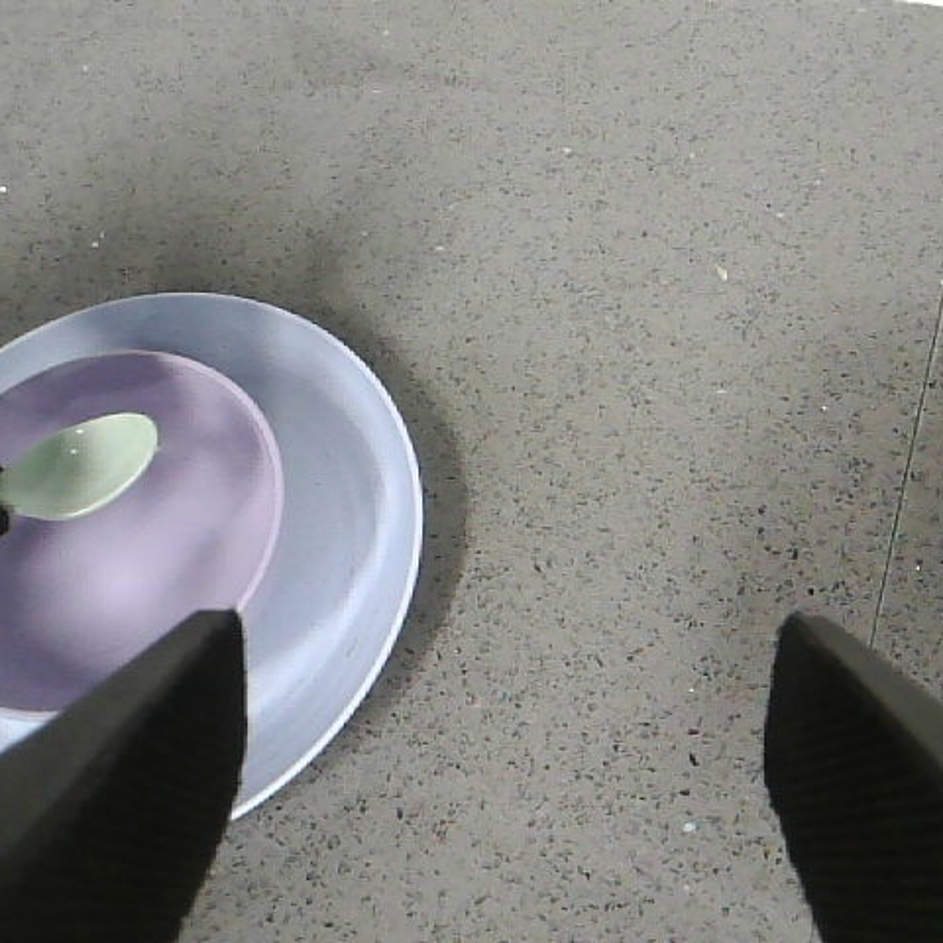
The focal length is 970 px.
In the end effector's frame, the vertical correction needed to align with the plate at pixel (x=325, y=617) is 11.7 cm down.
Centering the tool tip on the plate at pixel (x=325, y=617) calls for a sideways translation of 6.7 cm left.
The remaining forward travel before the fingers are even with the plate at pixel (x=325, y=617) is 20.7 cm.
